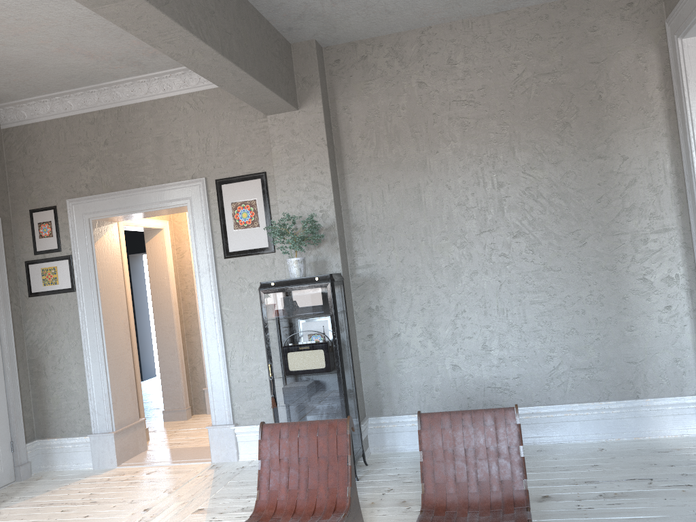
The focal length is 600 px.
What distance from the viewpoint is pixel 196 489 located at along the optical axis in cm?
445

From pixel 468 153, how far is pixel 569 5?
51.5 inches

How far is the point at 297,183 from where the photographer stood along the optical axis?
474cm

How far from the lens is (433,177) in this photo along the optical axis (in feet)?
15.5

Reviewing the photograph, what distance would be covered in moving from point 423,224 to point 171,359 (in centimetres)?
374

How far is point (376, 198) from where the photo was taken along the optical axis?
4814 millimetres

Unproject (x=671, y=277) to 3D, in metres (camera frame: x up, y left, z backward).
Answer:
(-0.12, -2.16, -4.38)

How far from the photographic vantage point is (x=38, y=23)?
391 centimetres

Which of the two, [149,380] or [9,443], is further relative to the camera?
[149,380]

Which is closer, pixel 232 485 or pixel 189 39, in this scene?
pixel 189 39

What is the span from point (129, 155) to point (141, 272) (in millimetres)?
6016

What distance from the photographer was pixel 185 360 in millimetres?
7093

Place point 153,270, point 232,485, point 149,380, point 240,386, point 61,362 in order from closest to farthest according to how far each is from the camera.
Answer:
point 232,485, point 240,386, point 61,362, point 153,270, point 149,380

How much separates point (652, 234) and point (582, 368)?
3.64 feet

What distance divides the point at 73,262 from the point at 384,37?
3333mm

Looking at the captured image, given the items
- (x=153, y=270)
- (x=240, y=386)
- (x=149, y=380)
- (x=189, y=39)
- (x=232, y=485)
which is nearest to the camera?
(x=189, y=39)

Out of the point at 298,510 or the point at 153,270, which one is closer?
the point at 298,510

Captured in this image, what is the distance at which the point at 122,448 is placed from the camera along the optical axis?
17.6 ft

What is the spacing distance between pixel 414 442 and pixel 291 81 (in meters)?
2.98

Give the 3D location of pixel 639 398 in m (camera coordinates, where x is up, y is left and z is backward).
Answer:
(-1.01, -1.95, -4.41)

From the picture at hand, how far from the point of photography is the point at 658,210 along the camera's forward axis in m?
4.39

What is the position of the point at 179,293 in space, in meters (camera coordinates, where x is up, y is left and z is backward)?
(-0.39, 2.31, -7.12)

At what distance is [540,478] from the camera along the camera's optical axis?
3870 millimetres
